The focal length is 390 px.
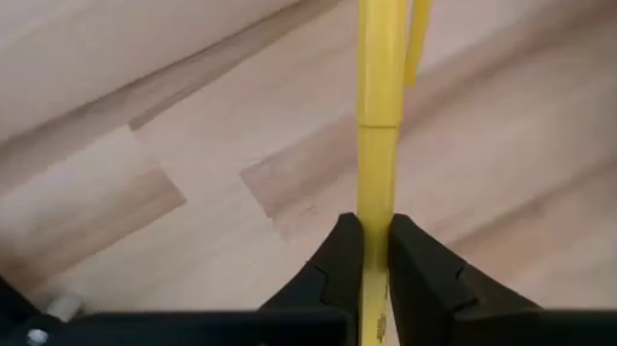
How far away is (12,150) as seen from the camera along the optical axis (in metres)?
0.19

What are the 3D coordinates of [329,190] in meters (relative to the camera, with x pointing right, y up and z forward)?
(0.011, -0.009, 0.200)

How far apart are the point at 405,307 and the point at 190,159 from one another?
0.14 meters

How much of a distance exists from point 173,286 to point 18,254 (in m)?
0.08

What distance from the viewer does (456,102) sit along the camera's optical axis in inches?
7.29

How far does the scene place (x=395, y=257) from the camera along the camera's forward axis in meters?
0.09

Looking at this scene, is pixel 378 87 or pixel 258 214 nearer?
pixel 378 87

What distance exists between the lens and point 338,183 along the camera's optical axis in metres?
0.20

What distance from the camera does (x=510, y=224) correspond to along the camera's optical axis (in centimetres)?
21.1

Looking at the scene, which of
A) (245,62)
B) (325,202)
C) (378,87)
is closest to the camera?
(378,87)

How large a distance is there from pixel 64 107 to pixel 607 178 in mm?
277

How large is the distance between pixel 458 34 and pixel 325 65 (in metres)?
0.06

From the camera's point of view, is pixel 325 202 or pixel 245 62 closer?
pixel 245 62

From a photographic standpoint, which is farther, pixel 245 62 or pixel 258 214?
pixel 258 214

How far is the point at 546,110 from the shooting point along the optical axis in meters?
0.19

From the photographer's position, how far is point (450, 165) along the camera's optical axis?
197mm

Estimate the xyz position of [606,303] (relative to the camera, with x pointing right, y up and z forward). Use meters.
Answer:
(0.190, -0.083, 0.233)

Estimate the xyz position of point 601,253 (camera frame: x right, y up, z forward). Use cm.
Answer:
(17.6, -4.9, 22.0)

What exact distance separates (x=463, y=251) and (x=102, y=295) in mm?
200

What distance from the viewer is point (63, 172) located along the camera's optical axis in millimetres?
195

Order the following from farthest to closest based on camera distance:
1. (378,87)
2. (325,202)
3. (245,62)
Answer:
(325,202) > (245,62) > (378,87)

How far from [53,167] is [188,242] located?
0.07 meters

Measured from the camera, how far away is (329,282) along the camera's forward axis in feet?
0.22
